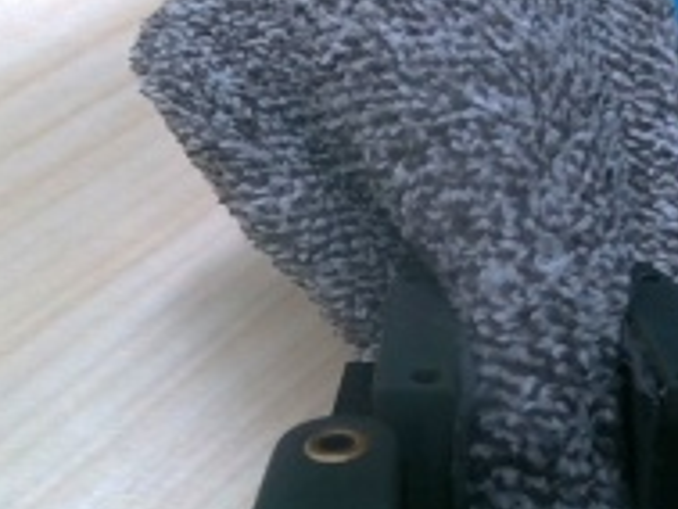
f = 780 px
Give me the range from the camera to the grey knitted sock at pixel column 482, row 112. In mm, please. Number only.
88
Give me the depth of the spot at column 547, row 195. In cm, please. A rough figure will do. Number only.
9
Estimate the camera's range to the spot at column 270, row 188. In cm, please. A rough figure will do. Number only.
10
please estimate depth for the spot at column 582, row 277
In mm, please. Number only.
82
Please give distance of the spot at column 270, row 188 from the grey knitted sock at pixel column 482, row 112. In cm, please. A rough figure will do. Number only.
3
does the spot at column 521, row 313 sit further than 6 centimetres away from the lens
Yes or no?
yes
